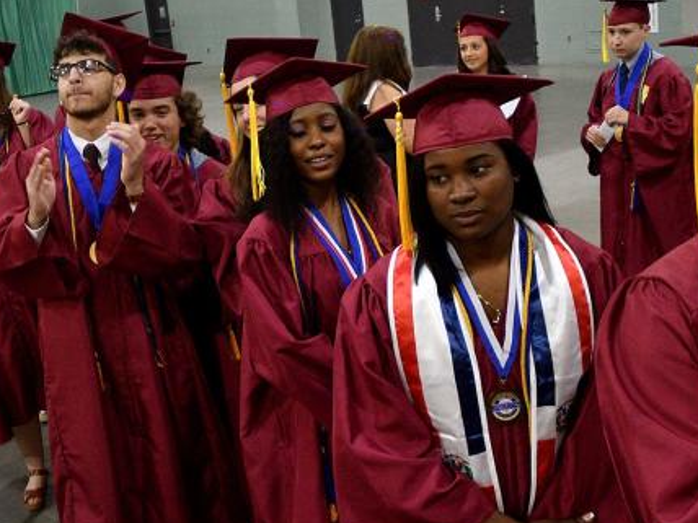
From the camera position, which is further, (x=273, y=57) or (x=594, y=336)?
(x=273, y=57)

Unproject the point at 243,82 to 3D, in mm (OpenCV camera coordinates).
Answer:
(-313, -537, 2779)

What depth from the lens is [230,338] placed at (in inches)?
121

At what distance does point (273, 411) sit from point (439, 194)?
0.87 m

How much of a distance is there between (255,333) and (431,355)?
59 centimetres

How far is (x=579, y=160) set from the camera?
8.46 metres

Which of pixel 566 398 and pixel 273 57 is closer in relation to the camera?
pixel 566 398

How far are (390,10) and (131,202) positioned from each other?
1411 cm

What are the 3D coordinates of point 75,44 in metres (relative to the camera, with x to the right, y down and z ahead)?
(-0.82, -0.65, 2.81)

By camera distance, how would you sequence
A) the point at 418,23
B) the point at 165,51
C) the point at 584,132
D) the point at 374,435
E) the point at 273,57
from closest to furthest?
1. the point at 374,435
2. the point at 273,57
3. the point at 165,51
4. the point at 584,132
5. the point at 418,23

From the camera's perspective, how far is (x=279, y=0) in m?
17.3

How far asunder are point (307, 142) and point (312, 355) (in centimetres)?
56

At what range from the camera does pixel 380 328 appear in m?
1.90

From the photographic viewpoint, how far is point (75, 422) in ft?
9.41

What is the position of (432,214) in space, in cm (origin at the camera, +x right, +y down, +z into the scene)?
(18, -10, 194)

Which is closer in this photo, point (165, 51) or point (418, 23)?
point (165, 51)

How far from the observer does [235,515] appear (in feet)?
10.3

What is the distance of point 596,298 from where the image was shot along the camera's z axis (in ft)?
6.26

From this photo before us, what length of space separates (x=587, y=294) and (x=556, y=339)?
117 mm

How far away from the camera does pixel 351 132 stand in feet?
8.15

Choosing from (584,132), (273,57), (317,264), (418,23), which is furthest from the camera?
(418,23)

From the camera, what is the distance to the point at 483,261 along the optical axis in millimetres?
1929

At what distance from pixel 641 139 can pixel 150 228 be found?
2.61m
